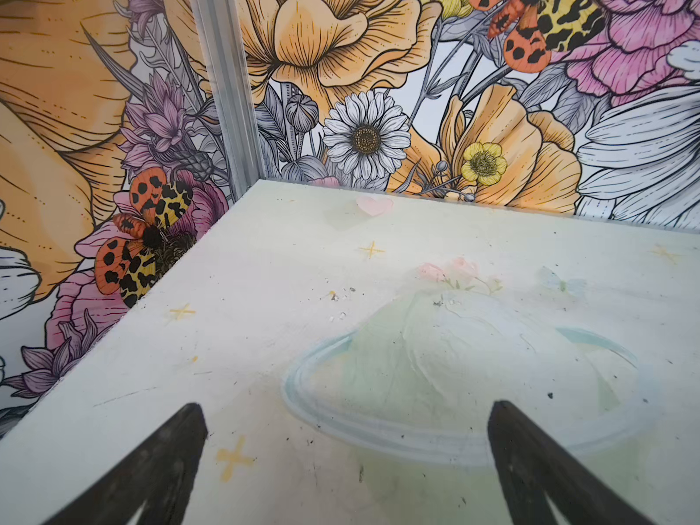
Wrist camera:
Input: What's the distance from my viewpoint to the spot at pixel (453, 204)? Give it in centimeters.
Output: 40.5
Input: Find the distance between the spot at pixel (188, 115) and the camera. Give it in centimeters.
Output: 36.0
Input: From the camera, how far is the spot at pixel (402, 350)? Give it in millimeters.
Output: 242
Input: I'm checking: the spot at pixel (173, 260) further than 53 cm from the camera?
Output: no
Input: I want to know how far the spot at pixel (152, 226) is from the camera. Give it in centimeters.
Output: 33.6
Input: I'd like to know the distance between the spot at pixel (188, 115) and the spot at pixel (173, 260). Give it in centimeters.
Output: 17.0
